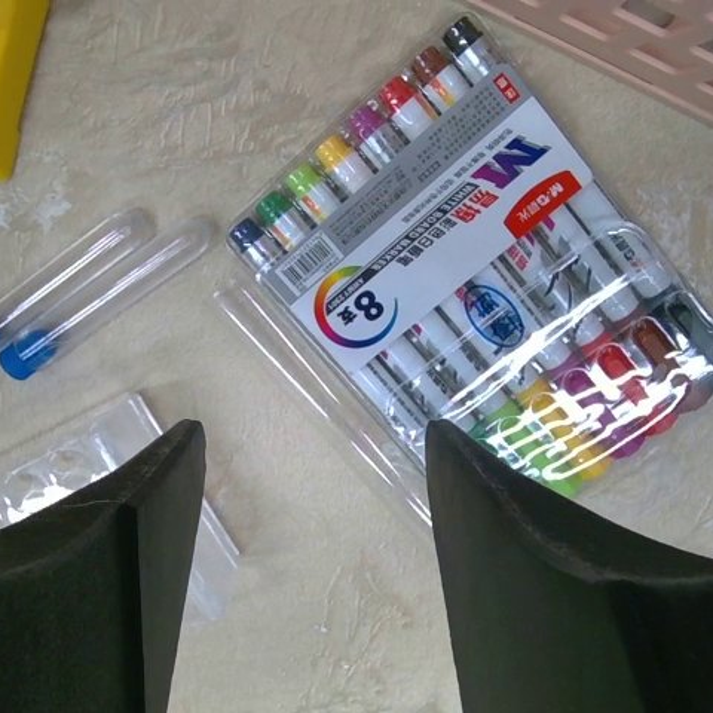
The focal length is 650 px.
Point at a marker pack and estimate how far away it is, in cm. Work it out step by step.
Pixel: (464, 297)
Opposite edges: (325, 131), (604, 474)
Size in the image = √((604 - 325)² + (474 - 131)²) = 442 px
Physical size ≈ 14.1 cm
Depth = focal length · physical size / size in the image = 650 · 14.1 / 442 = 20.7 cm
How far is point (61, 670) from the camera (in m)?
0.067
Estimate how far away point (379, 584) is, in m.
0.246
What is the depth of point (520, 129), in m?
0.182
